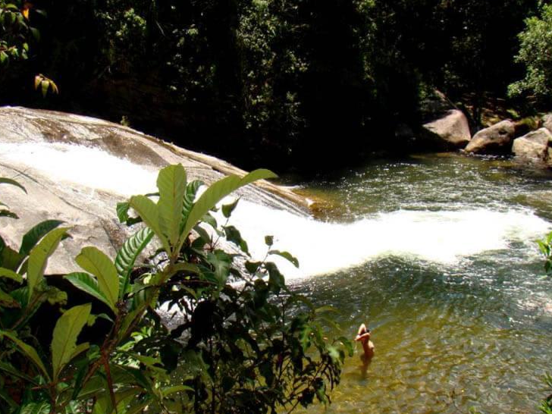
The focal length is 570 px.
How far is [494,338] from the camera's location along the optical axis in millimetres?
7408

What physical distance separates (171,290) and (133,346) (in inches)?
9.2

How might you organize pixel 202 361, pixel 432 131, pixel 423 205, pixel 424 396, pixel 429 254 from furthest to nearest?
pixel 432 131
pixel 423 205
pixel 429 254
pixel 424 396
pixel 202 361

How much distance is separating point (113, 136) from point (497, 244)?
780 cm

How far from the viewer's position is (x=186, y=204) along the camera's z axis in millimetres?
1404

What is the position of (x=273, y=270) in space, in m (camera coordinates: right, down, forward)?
(-0.01, 0.23, 2.06)

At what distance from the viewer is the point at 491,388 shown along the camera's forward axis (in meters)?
6.20

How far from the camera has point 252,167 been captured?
1675 cm

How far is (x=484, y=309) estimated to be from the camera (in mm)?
8224

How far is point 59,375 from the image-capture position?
134 centimetres

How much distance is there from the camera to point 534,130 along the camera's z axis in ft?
65.8

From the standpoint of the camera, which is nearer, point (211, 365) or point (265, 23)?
point (211, 365)

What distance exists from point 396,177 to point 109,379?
50.7ft

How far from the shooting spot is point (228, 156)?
17.2m

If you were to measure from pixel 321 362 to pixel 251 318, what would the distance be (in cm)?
60

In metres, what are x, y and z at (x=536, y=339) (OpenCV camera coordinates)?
(3.47, 1.76, 7.40)

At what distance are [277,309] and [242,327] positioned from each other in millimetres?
187

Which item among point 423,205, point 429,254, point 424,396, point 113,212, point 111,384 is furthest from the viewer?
point 423,205

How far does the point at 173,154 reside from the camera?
38.9 feet

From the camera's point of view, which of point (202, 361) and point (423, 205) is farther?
point (423, 205)

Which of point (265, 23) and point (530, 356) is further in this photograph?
point (265, 23)

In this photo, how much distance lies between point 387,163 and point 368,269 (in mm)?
8925

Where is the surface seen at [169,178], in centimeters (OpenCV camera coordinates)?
(-23, -6, 124)
